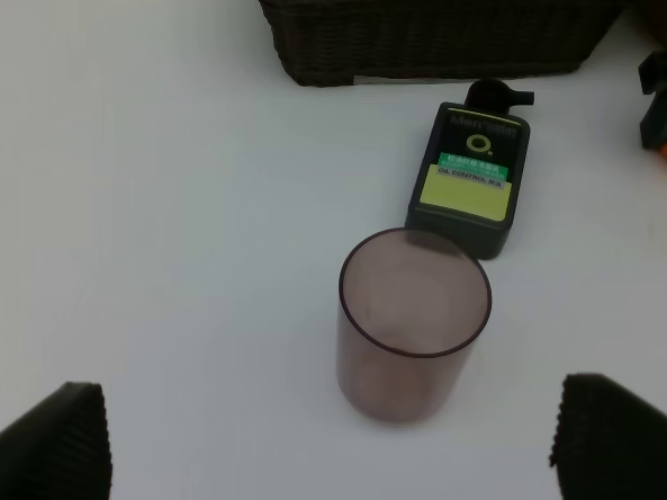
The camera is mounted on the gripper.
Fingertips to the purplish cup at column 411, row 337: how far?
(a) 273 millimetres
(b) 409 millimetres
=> (a)
